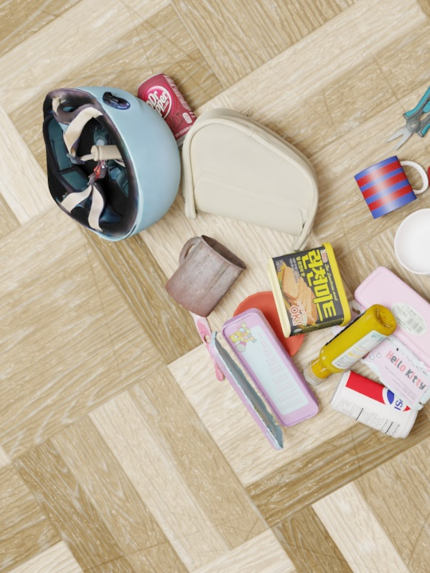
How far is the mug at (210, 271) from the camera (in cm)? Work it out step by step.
Edge pixels: (224, 246), (178, 304)
Physical size ~ 12.0 cm
Size in pixels = sqrt((224 - 178)**2 + (304 - 246)**2) = 74 px
Focal length ~ 730 px
Distance = focal length * physical size / size in pixels = 730 * 12.0 / 74 = 118.4 cm
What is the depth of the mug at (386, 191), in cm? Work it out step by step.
Edge pixels: (363, 197), (423, 169)
Physical size ~ 10.5 cm
Size in pixels = sqrt((423 - 363)**2 + (197 - 169)**2) = 66 px
Distance = focal length * physical size / size in pixels = 730 * 10.5 / 66 = 116.1 cm
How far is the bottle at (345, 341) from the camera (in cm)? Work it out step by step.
Edge pixels: (307, 380), (391, 311)
Physical size ~ 17.2 cm
Size in pixels = sqrt((391 - 307)**2 + (380 - 311)**2) = 109 px
Distance = focal length * physical size / size in pixels = 730 * 17.2 / 109 = 115.2 cm
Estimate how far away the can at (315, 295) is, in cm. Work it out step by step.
Edge pixels: (300, 250), (321, 329)
Physical size ~ 12.9 cm
Size in pixels = sqrt((321 - 300)**2 + (329 - 250)**2) = 82 px
Distance = focal length * physical size / size in pixels = 730 * 12.9 / 82 = 114.8 cm
